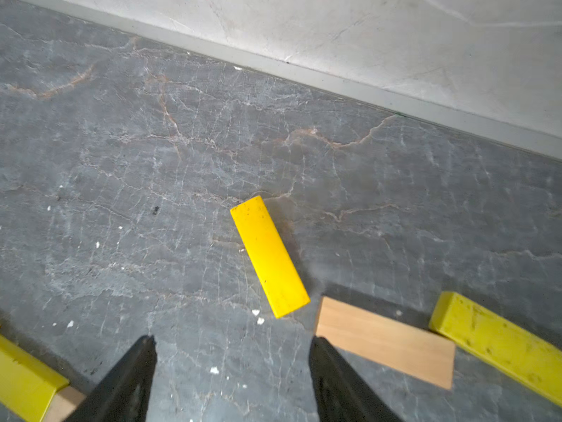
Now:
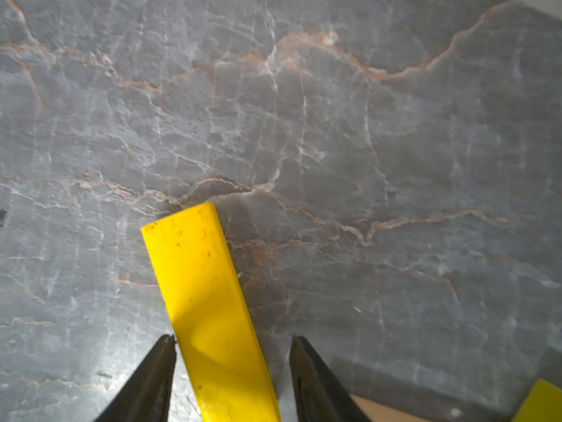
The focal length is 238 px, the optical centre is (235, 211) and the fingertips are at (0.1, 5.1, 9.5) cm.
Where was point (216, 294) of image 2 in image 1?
[268, 235]
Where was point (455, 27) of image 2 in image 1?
[370, 125]
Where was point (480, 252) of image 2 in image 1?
[398, 224]
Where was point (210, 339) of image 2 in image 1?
[267, 257]
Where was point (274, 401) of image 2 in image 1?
[305, 291]
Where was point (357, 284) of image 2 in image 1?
[336, 241]
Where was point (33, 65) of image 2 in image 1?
[179, 144]
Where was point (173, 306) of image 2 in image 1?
[246, 241]
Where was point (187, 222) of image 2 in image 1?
[251, 204]
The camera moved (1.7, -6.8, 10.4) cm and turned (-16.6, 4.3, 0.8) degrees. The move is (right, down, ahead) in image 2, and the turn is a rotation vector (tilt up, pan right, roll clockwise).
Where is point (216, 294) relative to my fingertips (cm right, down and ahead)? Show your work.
In image 1: (268, 235)
Lens distortion: small
Corrected for the turn = (268, 235) rotated by (16.6, -4.3, -0.8) degrees = (250, 165)
Parallax in y = 165 − 294 = -129 px
Pixels from centre = 165 − 211 = -46 px
Depth = (focal length × move down − pixels from centre × move ahead) / parallax = (238 × (-6.8) − (-46) × 10.4) / (-129) = (-1618.4 − (-478.4)) / (-129) = -1140 / (-129) = 8.8 cm
Right of the camera ≈ -0.7 cm
Down from the camera ≈ 2.9 cm
Offset = (right, down, depth) − fingertips = (-0.7, 2.9, 8.8) − (0.1, 5.1, 9.5) = (-0.8, -2.2, -0.7) cm
Would the fingertips close on that exact spot? no
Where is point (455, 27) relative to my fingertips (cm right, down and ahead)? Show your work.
In image 1: (370, 125)
Lens distortion: small
Corrected for the turn = (370, 125) rotated by (16.6, -4.3, -0.8) degrees = (365, 39)
Parallax in x = 365 − 455 = -90 px
Pixels from centre = 365 − 235 = 130 px
Depth = (focal length × move right − pixels from centre × move ahead) / parallax = (238 × 1.7 − 130 × 10.4) / (-90) = (404.6 − 1352) / (-90) = -947.4 / (-90) = 10.5 cm
Right of the camera ≈ 9.7 cm
Down from the camera ≈ -7.5 cm
Offset = (right, down, depth) − fingertips = (9.7, -7.5, 10.5) − (0.1, 5.1, 9.5) = (9.6, -12.6, 1.0) cm
Would the fingertips close on that exact spot? no
